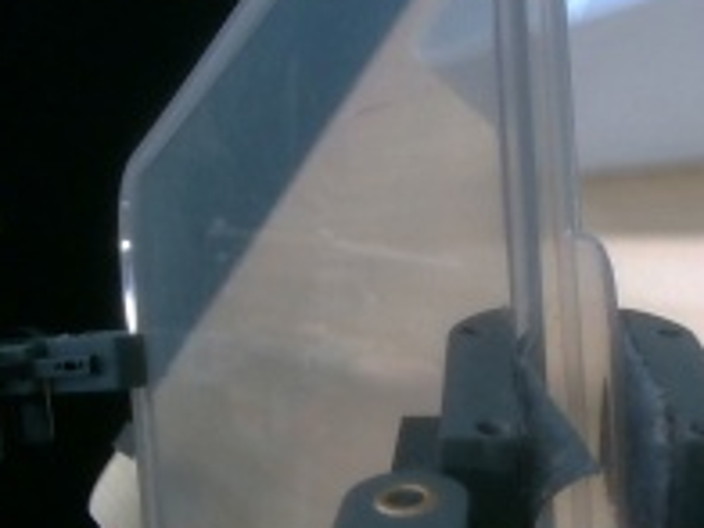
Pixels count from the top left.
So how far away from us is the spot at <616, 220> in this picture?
around 0.299 metres

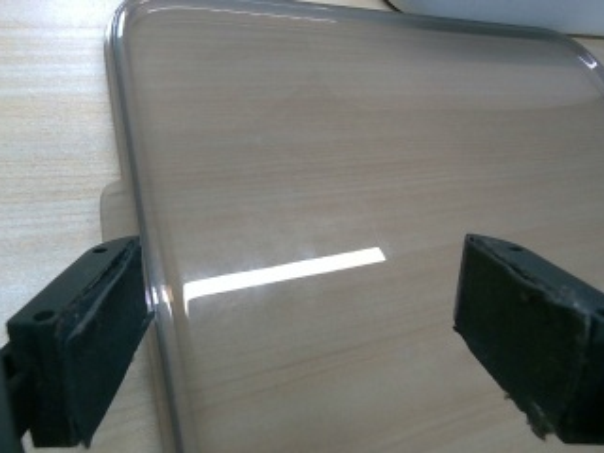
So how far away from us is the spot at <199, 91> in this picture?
around 0.185 metres

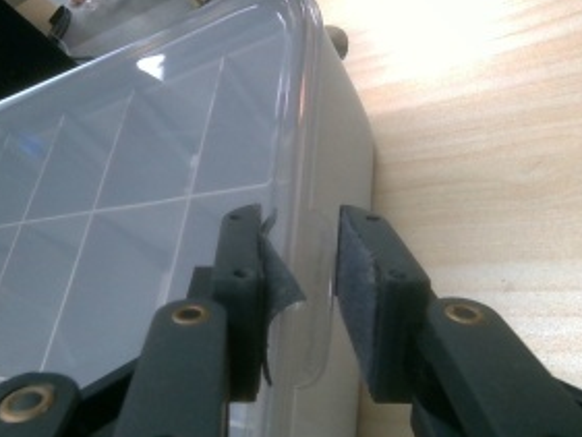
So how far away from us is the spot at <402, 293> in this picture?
around 0.076 metres

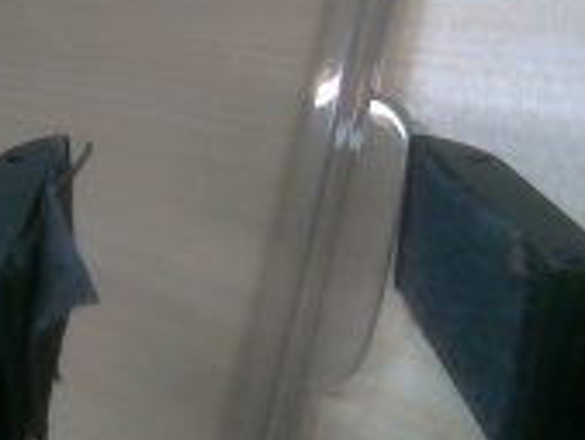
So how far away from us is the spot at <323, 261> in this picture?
around 0.140 metres

